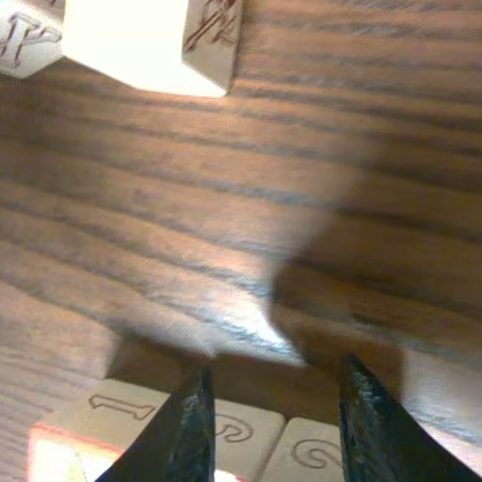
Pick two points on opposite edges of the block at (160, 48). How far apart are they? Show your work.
Real size ≈ 4.1 cm
Opposite edges: (64, 48), (236, 48)
Size in pixels = 236 - 64 = 172 px
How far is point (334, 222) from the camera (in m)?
0.113
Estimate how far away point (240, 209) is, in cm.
12.0
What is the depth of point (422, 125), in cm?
10.5
